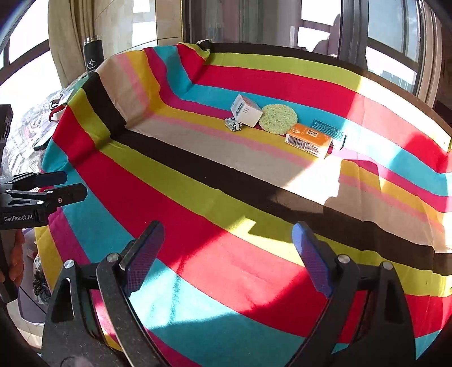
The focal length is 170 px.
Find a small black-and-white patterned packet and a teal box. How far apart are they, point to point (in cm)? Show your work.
Small black-and-white patterned packet: at (234, 124), depth ≈ 30.9 cm
Teal box: at (329, 130), depth ≈ 28.1 cm
Offset across the image ≈ 18.0 cm
Depth offset = 30.9 − 28.1 = 2.8 cm
Straight-line distance = √(offset across the image² + depth offset²) = √(18.0² + 2.8²) = 18.2 cm
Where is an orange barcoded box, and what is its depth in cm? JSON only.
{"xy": [308, 140], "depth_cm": 25.8}
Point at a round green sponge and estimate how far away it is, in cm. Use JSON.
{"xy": [278, 119], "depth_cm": 31.0}
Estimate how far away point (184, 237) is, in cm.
16.8
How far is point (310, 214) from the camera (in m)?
0.187
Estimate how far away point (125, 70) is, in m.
0.272
